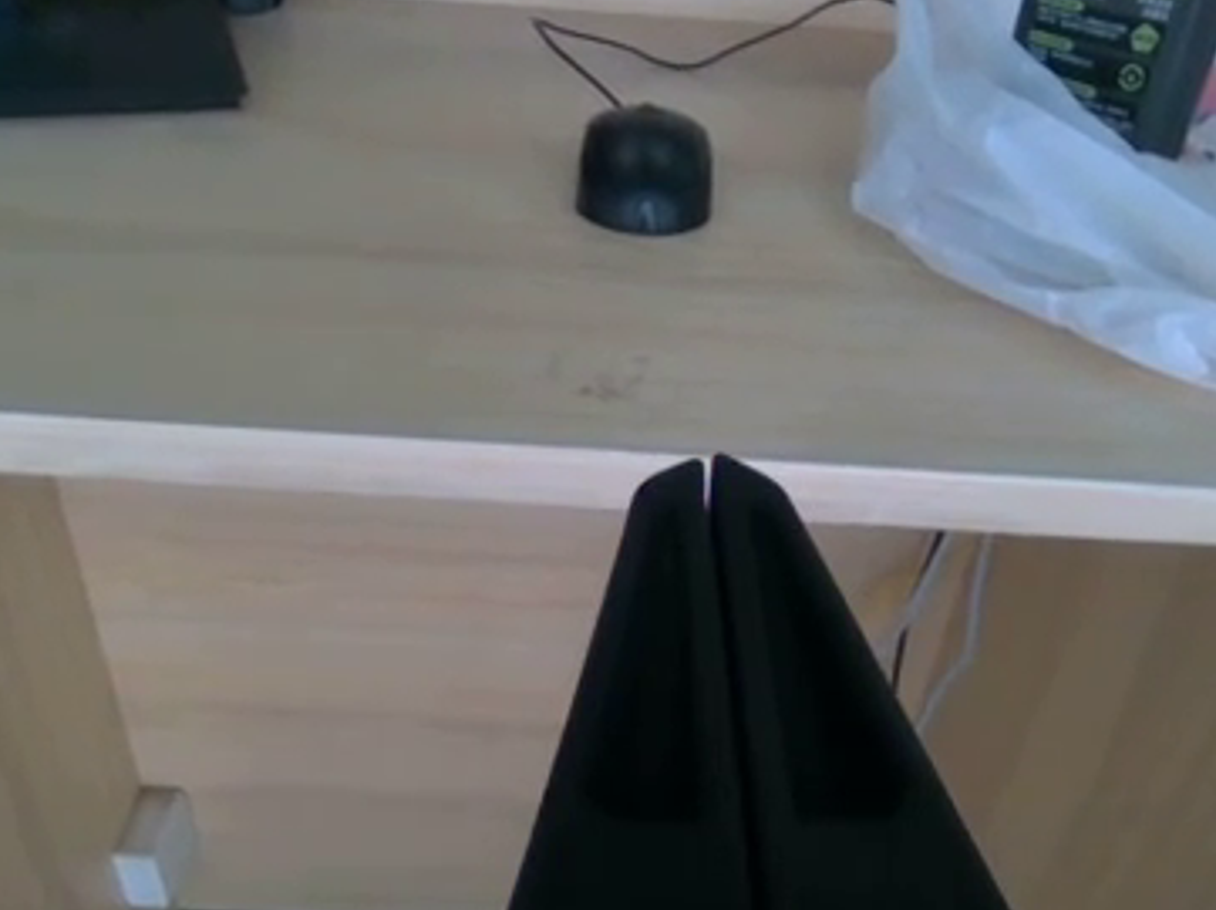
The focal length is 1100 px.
The vertical direction in the picture that takes the flask to the mouse is down.
Horizontal move in the image needed to bring the mouse to the flask: right.
